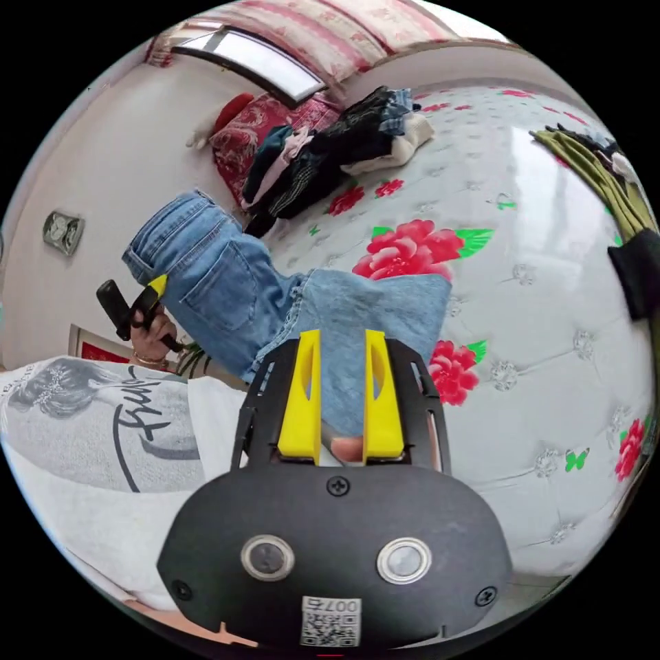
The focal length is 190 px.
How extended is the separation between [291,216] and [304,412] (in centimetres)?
83.7

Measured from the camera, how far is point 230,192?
1113 mm

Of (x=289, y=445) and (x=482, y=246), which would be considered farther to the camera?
(x=482, y=246)

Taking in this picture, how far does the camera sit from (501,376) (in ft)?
0.504

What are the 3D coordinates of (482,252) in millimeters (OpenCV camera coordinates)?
(208, -116, 203)

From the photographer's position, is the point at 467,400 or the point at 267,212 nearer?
the point at 467,400

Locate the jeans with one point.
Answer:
(227, 289)

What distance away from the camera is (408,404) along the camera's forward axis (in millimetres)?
71

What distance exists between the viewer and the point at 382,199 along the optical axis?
1.244 feet

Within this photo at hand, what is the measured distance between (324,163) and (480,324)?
0.616 m

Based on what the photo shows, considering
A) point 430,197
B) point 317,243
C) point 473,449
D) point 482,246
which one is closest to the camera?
point 473,449

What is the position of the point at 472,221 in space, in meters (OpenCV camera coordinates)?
(0.221, -0.181, 0.222)

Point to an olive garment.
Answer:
(605,179)

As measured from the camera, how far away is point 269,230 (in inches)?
33.50

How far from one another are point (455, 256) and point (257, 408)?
300 millimetres

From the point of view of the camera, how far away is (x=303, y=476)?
0.151ft

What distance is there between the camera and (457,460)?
0.153 m

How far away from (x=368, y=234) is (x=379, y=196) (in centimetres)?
13.5

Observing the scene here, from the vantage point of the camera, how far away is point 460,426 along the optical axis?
0.547 feet
